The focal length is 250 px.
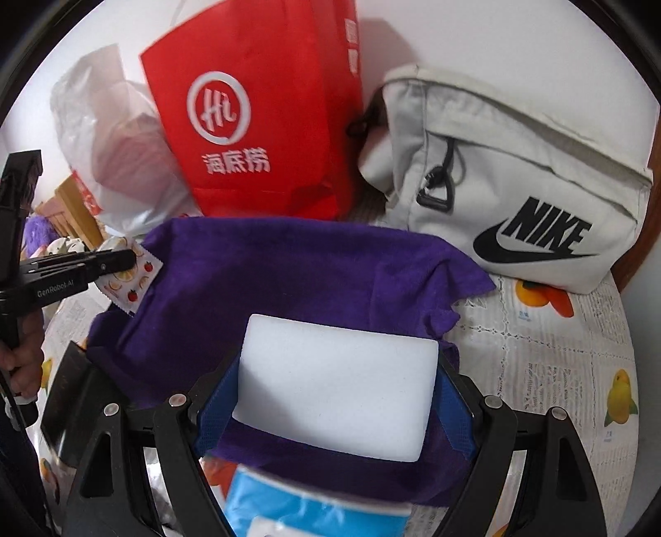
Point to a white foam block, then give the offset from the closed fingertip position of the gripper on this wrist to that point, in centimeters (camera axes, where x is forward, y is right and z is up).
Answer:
[335, 384], offset (-3.8, -0.1, -0.3)

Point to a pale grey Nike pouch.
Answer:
(516, 198)

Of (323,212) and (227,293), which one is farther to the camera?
(323,212)

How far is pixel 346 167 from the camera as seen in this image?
0.246 metres

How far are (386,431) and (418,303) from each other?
124 mm

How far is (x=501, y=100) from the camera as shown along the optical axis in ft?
0.415

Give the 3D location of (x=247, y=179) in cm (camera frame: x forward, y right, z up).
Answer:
(25.4, -9.8, 11.2)

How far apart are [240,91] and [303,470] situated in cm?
29.2

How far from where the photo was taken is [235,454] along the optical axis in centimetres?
12.5

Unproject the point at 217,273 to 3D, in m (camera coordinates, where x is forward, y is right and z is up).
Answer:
(0.255, -0.129, 0.008)

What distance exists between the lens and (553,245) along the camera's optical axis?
0.165 m

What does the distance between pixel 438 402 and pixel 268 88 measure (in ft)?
0.820

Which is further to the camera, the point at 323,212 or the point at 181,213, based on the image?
the point at 181,213

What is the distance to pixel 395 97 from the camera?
16.8cm

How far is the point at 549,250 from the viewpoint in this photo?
16.9 cm

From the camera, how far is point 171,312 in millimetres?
227

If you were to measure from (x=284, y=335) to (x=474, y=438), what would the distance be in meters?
0.081

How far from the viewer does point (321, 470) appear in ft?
0.383

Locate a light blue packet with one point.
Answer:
(309,508)

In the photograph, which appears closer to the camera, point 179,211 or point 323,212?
point 323,212
